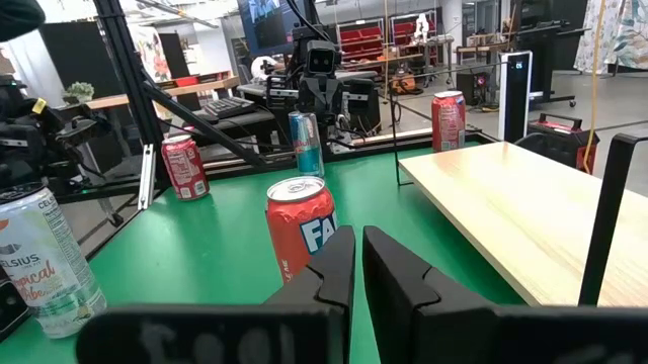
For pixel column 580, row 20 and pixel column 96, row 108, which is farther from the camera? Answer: pixel column 580, row 20
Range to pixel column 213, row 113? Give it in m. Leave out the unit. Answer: 1.24
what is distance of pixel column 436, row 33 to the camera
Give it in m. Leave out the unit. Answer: 4.66
